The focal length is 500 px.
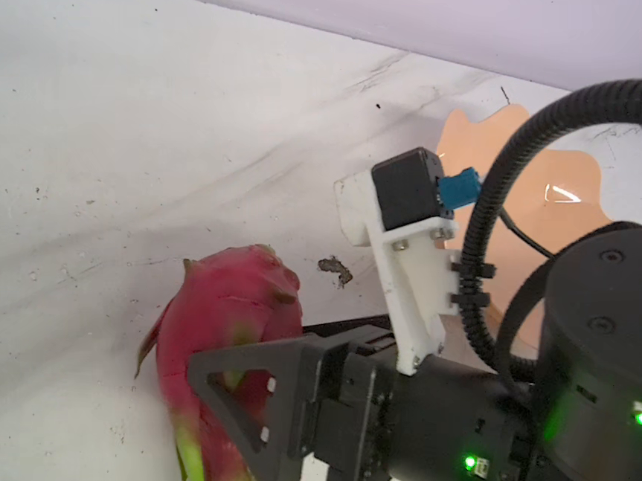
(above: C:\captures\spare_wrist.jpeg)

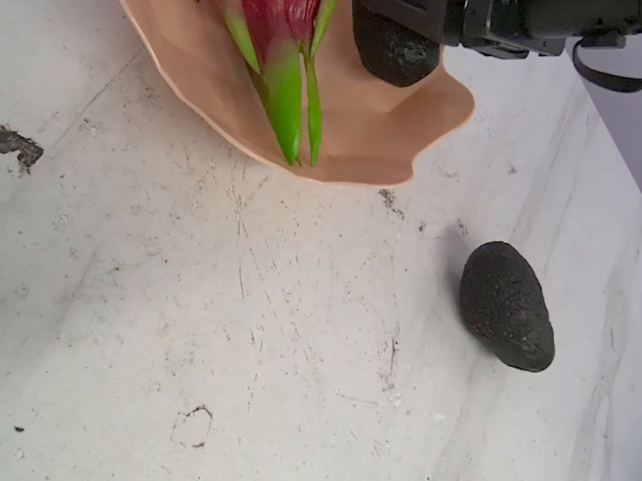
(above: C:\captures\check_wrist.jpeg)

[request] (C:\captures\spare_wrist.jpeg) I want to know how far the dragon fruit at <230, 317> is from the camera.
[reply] 25.5 cm
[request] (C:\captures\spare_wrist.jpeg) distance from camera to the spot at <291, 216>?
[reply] 42.3 cm
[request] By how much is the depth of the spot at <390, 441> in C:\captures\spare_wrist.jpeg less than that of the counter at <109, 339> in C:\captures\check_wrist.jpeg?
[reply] 3.9 cm
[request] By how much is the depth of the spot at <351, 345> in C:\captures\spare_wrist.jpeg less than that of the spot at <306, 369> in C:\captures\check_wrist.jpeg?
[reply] 8.8 cm
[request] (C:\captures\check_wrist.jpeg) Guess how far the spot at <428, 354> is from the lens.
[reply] 35.5 cm
